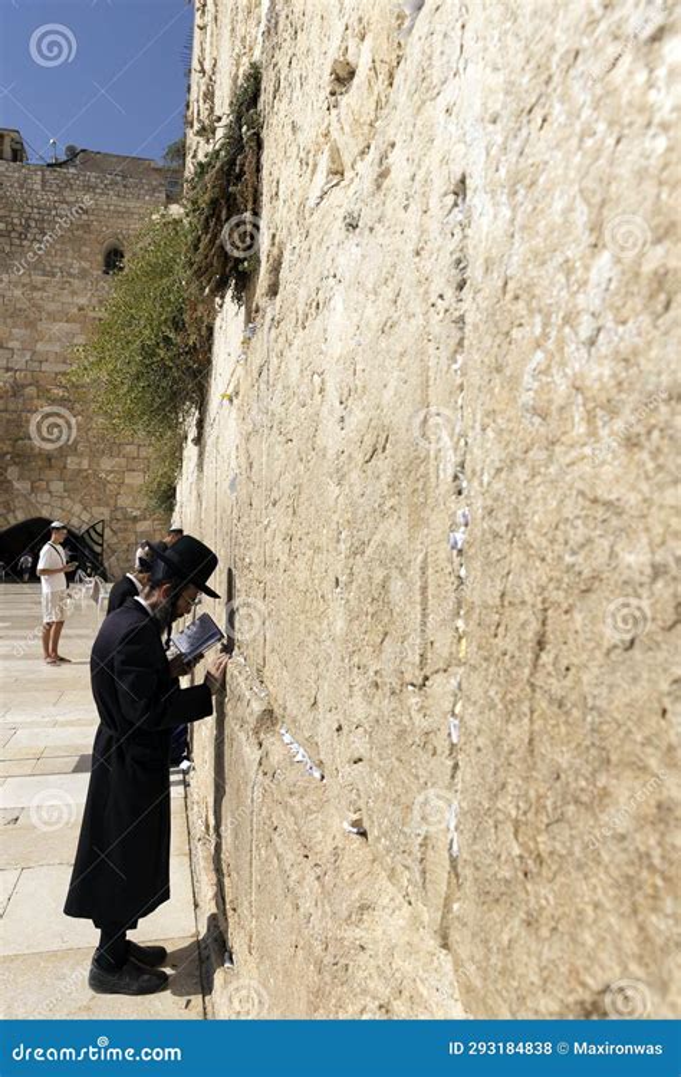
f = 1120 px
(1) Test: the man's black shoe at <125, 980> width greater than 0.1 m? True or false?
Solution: true
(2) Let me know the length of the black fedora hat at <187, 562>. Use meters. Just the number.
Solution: 0.35
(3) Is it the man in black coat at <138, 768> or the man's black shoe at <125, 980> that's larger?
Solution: man in black coat
